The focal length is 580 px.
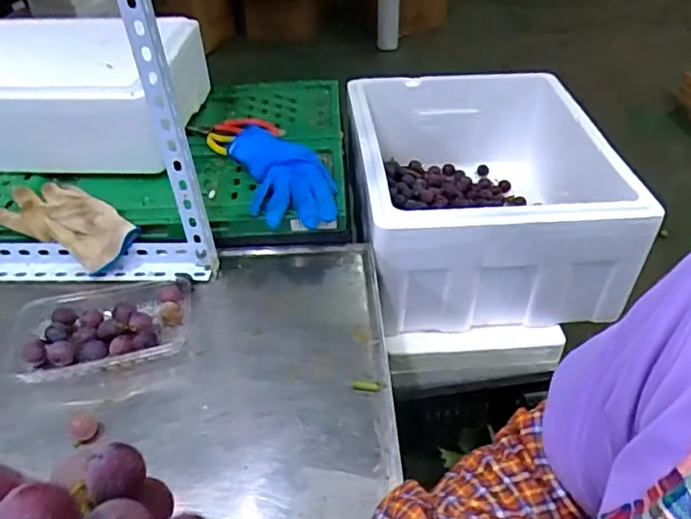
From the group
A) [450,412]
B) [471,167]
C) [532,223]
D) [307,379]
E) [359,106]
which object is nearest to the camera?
[307,379]

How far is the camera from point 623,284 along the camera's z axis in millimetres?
787

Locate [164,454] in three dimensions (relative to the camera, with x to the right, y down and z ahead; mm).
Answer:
(-164, 176, 526)

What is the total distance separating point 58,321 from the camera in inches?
24.67

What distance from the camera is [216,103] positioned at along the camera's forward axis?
0.955 m

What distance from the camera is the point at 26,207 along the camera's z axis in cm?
71.9

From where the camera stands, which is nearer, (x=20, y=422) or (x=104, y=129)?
(x=20, y=422)

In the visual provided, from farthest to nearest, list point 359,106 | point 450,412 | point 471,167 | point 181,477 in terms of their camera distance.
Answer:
1. point 471,167
2. point 359,106
3. point 450,412
4. point 181,477

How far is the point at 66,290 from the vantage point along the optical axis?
69.0cm

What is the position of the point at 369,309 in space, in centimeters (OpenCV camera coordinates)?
(2.9, 5.9, 68.1)

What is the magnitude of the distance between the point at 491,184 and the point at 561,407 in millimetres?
733

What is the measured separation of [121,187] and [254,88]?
0.296m

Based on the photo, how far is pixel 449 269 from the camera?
2.427 feet

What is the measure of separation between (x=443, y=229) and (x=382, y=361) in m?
0.189

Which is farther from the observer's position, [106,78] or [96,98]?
[106,78]

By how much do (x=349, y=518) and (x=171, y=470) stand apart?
163mm

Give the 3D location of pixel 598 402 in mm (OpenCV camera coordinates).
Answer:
(118, 66, 270)

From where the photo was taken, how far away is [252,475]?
51.4cm

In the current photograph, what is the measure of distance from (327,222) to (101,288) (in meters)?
0.280

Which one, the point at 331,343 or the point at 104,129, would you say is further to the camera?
the point at 104,129

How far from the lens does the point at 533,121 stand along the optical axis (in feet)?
3.291

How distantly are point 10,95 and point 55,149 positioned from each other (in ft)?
0.273

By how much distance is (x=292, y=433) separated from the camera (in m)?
0.541
